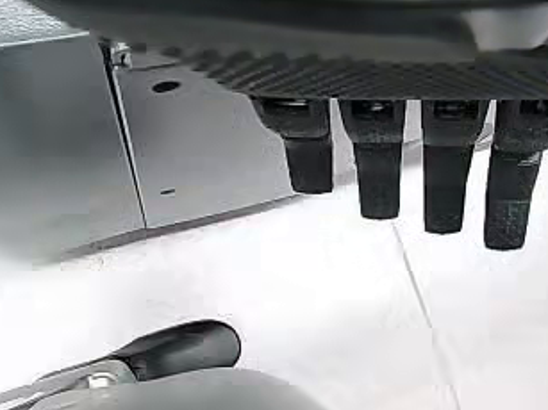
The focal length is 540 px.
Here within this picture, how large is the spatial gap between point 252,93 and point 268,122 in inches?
1.98

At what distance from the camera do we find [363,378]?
596 mm

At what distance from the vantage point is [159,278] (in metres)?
0.592

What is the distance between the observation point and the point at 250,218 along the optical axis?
24.28 inches

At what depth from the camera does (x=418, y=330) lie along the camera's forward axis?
62.3 centimetres

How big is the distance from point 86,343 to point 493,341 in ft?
1.512

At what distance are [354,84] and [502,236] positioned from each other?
0.374 feet

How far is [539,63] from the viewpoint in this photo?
61 mm

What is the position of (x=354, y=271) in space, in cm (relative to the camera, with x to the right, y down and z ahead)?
(9.3, 7.7, 62.3)

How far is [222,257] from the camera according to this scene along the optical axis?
60.3 cm

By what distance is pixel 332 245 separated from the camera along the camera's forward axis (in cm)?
62.5

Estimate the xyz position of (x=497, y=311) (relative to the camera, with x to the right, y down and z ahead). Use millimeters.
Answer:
(286, 136, 651)

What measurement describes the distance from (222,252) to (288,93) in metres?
0.529

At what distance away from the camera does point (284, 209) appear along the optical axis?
24.63 inches

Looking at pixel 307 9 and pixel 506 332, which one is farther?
pixel 506 332

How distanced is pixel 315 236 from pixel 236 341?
155 millimetres

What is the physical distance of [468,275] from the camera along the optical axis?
0.655m

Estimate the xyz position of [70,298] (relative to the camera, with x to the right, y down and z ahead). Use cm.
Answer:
(-19.2, 9.4, 58.5)

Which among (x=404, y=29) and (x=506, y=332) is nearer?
(x=404, y=29)
